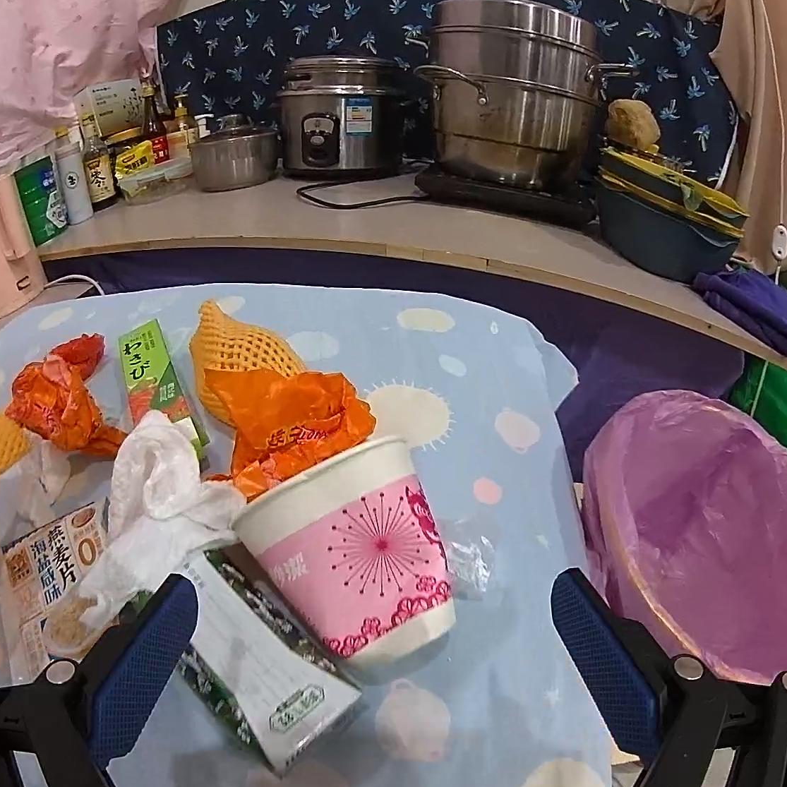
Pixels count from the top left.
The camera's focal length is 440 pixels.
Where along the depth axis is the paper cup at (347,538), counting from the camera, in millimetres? approximately 167 millimetres
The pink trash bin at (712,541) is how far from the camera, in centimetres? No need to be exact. approximately 34 centimetres
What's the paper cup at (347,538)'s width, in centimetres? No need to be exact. approximately 7 centimetres
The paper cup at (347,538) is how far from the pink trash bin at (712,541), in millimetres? approximately 391 millimetres
